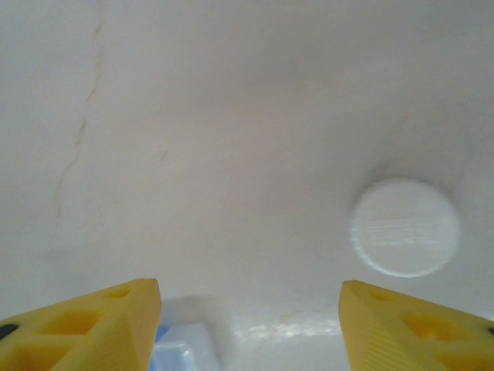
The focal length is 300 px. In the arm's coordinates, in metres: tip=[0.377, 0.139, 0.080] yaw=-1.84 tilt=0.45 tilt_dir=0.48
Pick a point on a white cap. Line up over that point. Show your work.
White cap: at (405, 223)
Spot straight below the gripper: (289, 233)
Error right in the image ~ 0.052 m
Error up in the image ~ 0.012 m
Image right, in the arm's axes = (cos(yaw), sin(yaw)) = (cos(-1.84), sin(-1.84)) = (-0.266, -0.964)
Image up, in the arm's axes = (-sin(yaw), cos(yaw)) = (0.964, -0.266)
Move = error right * image right + error up * image up = 0.052 * (-0.266, -0.964) + 0.012 * (0.964, -0.266) = (-0.002, -0.053) m
Goal = tip + move = (0.377, 0.139) + (-0.002, -0.053) = (0.375, 0.086) m
Length of the move = sqrt((-0.002)**2 + (-0.053)**2) = 0.053 m
Lined up before moving (within 0.02 m)? 0.053 >= 0.02, so no
